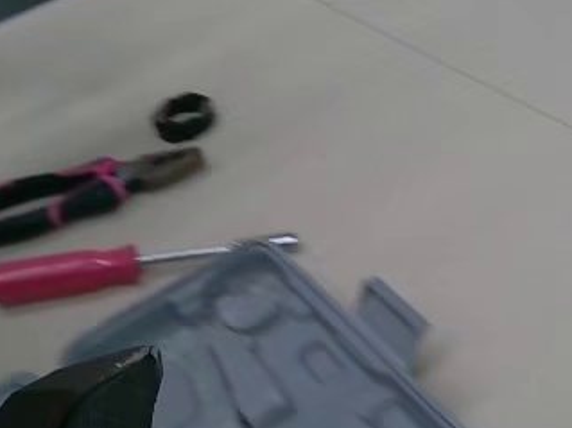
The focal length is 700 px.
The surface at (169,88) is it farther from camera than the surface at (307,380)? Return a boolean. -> True
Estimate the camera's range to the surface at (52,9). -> 71.7 cm.
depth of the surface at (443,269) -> 34.3 cm.
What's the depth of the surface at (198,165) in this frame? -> 45.0 cm.
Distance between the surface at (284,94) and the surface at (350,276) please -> 19.5 cm.
